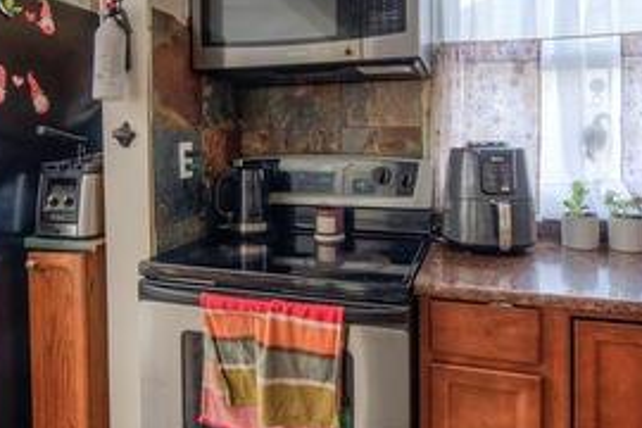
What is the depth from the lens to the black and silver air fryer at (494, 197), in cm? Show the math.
Edges: (488, 141), (488, 251)
True size across the line of sight ≈ 32.9 cm
Size in the image = 251 - 141 = 110 px
Focal length ≈ 500 px
Depth = focal length × true size / size in the image = 500 × 32.9 / 110 = 149.5 cm
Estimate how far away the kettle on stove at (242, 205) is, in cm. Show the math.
Edges: (242, 160), (242, 238)
True size across the line of sight ≈ 26.9 cm
Size in the image = 238 - 160 = 78 px
Depth = focal length × true size / size in the image = 500 × 26.9 / 78 = 172.4 cm
